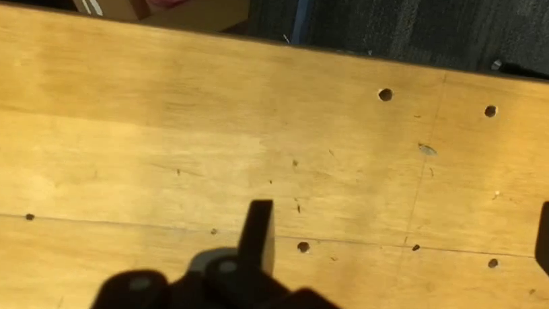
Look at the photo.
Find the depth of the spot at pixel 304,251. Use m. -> 0.383 metres
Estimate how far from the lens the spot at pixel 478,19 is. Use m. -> 1.178 metres
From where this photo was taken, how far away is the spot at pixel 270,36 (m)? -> 1.177 metres
